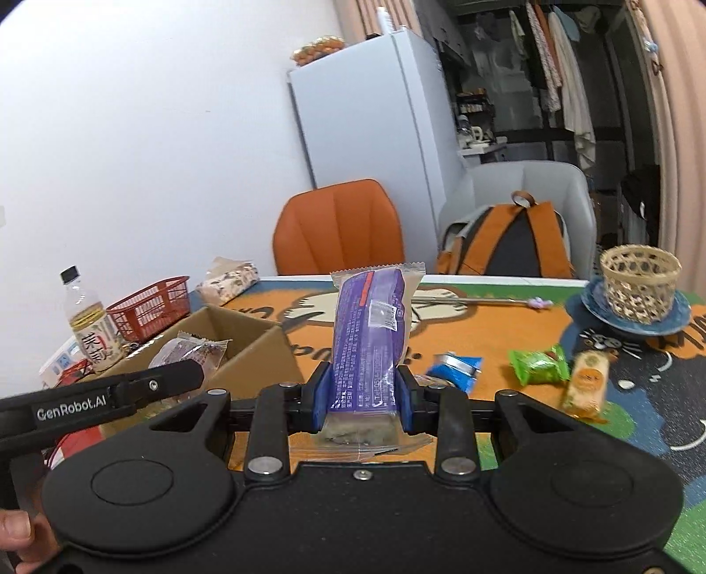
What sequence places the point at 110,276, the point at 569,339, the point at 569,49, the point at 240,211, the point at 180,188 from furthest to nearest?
1. the point at 569,49
2. the point at 240,211
3. the point at 180,188
4. the point at 110,276
5. the point at 569,339

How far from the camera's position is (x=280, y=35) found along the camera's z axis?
1.107 m

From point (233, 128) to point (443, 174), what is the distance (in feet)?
2.535

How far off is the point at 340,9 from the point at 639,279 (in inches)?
78.83

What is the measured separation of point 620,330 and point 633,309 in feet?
0.107

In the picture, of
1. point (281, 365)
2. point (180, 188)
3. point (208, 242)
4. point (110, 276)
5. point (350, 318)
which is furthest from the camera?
point (208, 242)

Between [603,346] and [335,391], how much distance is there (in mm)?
342

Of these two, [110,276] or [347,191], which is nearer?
[110,276]

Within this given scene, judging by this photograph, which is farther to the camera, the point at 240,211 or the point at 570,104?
the point at 570,104

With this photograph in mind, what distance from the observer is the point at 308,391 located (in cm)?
10.5

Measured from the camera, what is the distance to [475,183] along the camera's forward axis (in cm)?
91.2

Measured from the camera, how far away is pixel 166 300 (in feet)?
2.132

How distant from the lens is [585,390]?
0.234 meters

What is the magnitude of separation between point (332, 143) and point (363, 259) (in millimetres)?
482

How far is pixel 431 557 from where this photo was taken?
3.5 cm

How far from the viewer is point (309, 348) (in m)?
0.462

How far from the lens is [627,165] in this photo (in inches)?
84.65

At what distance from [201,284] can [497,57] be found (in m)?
3.335

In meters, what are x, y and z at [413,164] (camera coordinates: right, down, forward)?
(0.183, -0.453, 1.114)

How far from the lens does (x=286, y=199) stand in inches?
48.94

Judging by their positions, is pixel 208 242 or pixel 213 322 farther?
pixel 208 242

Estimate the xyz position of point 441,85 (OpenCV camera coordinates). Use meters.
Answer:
(0.344, -0.898, 1.213)

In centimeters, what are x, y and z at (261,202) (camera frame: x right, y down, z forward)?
(-37.0, -32.4, 114.5)
